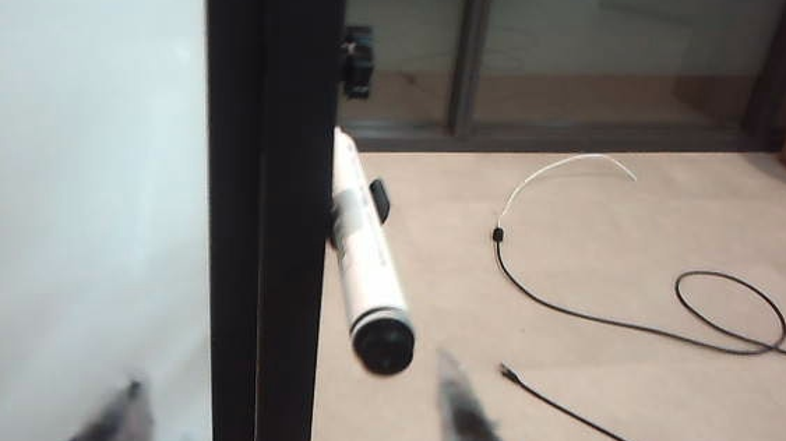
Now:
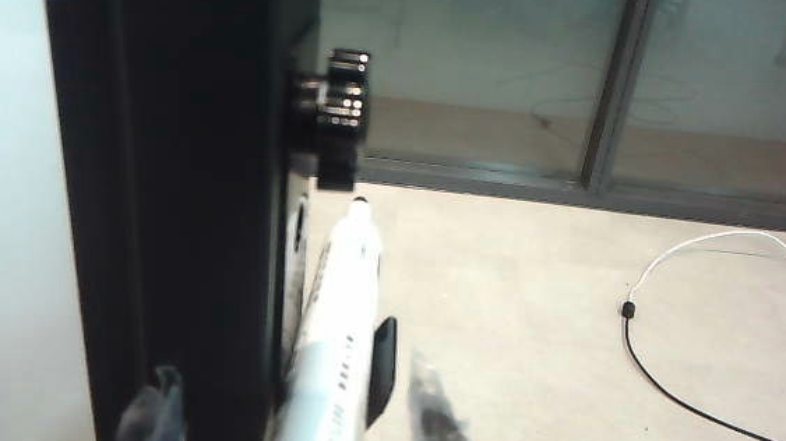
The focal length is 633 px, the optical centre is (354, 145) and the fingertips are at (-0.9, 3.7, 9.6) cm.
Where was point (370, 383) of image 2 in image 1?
[377, 207]
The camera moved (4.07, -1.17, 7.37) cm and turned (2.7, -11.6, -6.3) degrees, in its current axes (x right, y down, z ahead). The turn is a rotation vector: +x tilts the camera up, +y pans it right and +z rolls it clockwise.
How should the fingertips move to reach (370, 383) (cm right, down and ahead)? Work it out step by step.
Same point in image 1: (377, 207)
Lens distortion: small
Without the rotation = (377, 207) rotated by (-2.7, 11.6, 6.3) degrees = (499, 249)
Disparity in y = 249 - 383 = -134 px
Pixels from centre = 249 - 145 = 104 px
Depth = (focal length × move down - pixels from centre × move ahead) / disparity = (633 × (-1.17) - 104 × 7.37) / (-134) = (-740.61 - 766.48) / (-134) = -1507.09 / (-134) = 11.2 cm
Right of the camera = (x - centre x) × depth / focal length = (370 - 354) × 11.2 / 633 = 0.3 cm
Down from the camera = (y - centre y) × depth / focal length = (383 - 145) × 11.2 / 633 = 4.2 cm
Offset = (right, down, depth) - fingertips = (0.3, 4.2, 11.2) - (-0.9, 3.7, 9.6) = (1.2, 0.5, 1.6) cm
Between the fingers? maybe
